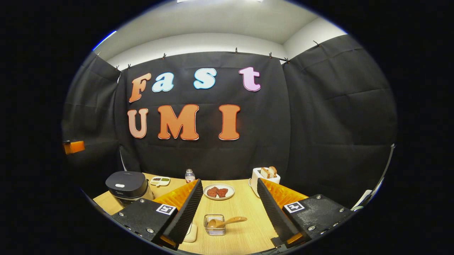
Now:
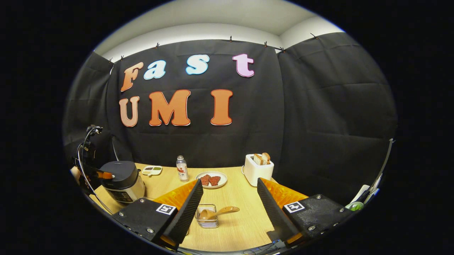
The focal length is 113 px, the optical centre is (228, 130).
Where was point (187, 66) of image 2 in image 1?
[195, 79]
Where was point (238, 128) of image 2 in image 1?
[245, 142]
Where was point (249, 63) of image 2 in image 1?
[255, 77]
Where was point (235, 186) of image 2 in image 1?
[242, 198]
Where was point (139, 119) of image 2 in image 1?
[147, 132]
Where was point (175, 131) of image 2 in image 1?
[184, 145]
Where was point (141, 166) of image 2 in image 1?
[149, 176]
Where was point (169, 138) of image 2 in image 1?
[178, 151]
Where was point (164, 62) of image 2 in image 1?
[171, 75]
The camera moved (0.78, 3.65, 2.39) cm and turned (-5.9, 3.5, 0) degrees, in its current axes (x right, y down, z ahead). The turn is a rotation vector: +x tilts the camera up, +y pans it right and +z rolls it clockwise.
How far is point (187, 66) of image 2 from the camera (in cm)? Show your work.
Same point in image 1: (195, 79)
Lens distortion: too large to triangulate
Depth ≈ 73.7 cm
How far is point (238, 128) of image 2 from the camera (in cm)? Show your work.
Same point in image 1: (245, 142)
Lens distortion: small
Corrected for the turn = (245, 142) rotated by (5.9, -3.5, 0) degrees = (238, 130)
Disparity in y = 130 - 128 = 2 px, too small to triangulate
Depth ≈ 85.4 cm
